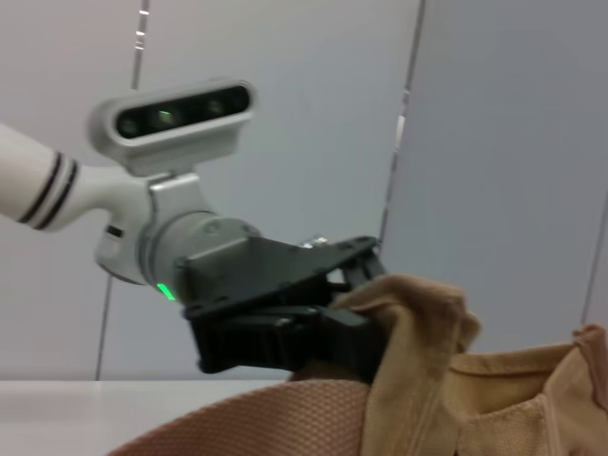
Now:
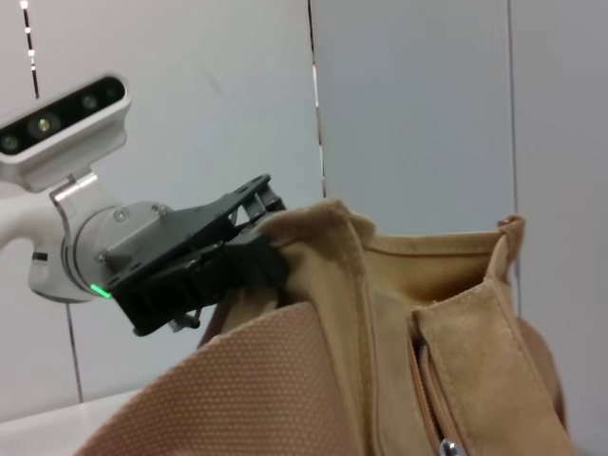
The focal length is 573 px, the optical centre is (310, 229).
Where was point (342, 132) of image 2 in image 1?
[417, 181]
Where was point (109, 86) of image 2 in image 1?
[237, 96]
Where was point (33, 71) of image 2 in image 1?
[139, 51]
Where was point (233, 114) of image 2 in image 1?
[315, 137]
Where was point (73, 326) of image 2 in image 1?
[109, 303]
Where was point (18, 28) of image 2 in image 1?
[138, 7]
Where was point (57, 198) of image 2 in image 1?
[153, 187]
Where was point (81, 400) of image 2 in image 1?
[97, 377]
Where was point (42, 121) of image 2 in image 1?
[164, 112]
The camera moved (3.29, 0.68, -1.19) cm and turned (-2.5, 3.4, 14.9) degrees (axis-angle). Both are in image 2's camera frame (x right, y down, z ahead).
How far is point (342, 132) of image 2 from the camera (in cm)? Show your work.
In image 1: (417, 181)
Lens distortion: small
Without the rotation = (417, 181) rotated by (2.5, -3.4, -14.9) degrees = (364, 135)
Disparity in x = 364 - 342 = 22 px
Pixels from centre = 364 - 310 = 54 px
Depth = (focal length * move right - pixels from centre * move ahead) / disparity = (573 * 3.29 - 54 * (-1.19)) / 22 = (1885.17 - (-64.26)) / 22 = 1949.43 / 22 = 88.6 cm
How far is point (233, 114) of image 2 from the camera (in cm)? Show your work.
In image 1: (315, 137)
Lens distortion: small
Without the rotation = (315, 137) rotated by (2.5, -3.4, -14.9) degrees = (254, 117)
Disparity in x = 254 - 233 = 21 px
Pixels from centre = 254 - 310 = -56 px
Depth = (focal length * move right - pixels from centre * move ahead) / disparity = (573 * 3.29 - (-56) * (-1.19)) / 21 = (1885.17 - 66.64) / 21 = 1818.53 / 21 = 86.6 cm
